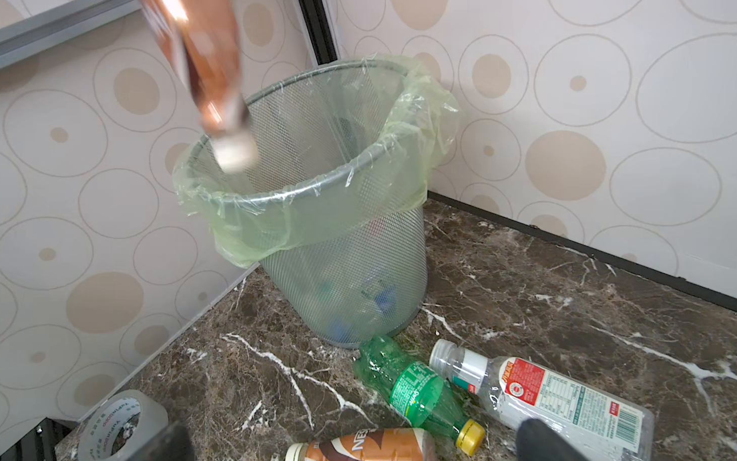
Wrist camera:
How far is the point at (627,40) from me, looking through this camera? In millimeters, please. Digits only.
377
Depth of the point at (711,285) minus depth of the point at (729,161)? In millimeters, please. Digits only.
70
What's the depth of the point at (67,455) in this frame? In millimeters, please. Digits only.
458
What's the z-distance of the point at (27,193) from the camera? In millimeters, please. Digits only.
423
Tell me the distance between the camera and the point at (698,217). In millimeters, please. Digits only.
427
What distance is the point at (652,157) from the camera at? In millimeters, please. Digits only.
424
Determine the distance from the point at (27,193) to the point at (627,40). In millimeters, please. Digits only.
736
The point at (698,217) from the point at (652,157), distance? In millimeters, please. Digits only.
88
